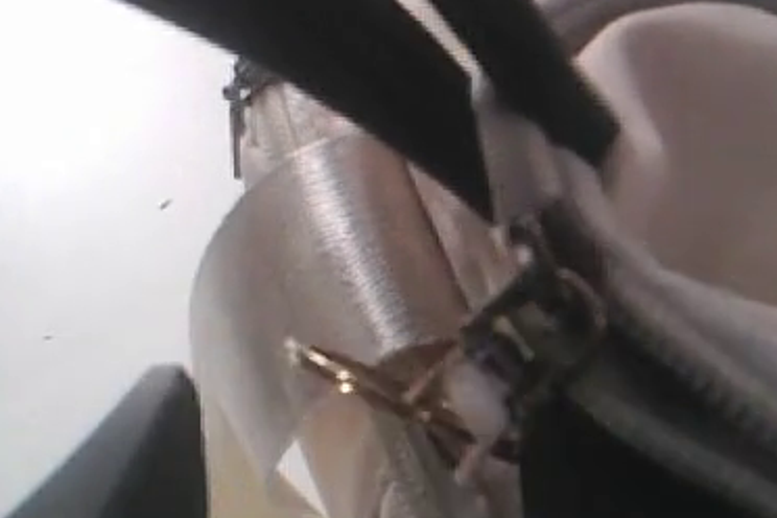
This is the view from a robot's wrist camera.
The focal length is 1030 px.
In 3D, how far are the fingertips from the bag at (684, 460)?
4.4 centimetres
